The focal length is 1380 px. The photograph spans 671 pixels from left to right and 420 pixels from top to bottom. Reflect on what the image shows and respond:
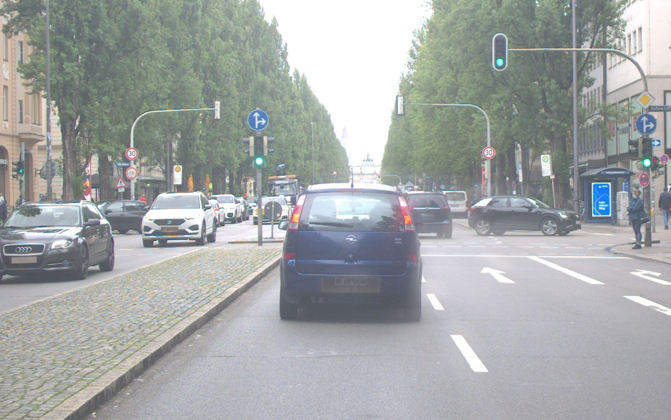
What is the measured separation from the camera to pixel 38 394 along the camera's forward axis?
935 centimetres

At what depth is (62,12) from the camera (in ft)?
241

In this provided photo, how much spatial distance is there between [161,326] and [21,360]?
278 centimetres

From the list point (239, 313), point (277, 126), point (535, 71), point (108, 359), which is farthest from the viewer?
point (535, 71)

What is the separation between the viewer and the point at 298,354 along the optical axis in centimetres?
1273

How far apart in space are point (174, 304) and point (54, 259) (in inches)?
324

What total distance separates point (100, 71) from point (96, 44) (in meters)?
1.91

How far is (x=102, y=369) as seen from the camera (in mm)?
10676

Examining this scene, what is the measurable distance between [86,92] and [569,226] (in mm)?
33624

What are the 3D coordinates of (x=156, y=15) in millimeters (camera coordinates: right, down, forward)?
(-9910, -10685, 76512)

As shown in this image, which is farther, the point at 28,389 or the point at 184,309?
the point at 184,309

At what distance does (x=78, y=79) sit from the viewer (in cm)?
7330

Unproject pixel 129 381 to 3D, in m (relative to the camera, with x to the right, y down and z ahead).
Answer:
(-1.51, 1.25, 10.13)

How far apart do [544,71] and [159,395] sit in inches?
2582

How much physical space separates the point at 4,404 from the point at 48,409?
42cm

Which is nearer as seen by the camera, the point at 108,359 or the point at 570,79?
the point at 108,359

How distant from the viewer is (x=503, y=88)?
256ft

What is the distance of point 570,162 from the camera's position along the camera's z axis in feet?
241

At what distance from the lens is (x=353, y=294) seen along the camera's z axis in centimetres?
1532

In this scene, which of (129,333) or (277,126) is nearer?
(129,333)

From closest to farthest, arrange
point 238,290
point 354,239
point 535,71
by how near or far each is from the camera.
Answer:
1. point 354,239
2. point 238,290
3. point 535,71

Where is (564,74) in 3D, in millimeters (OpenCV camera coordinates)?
(12330, -7215, 73939)

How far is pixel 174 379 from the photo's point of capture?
1098 centimetres
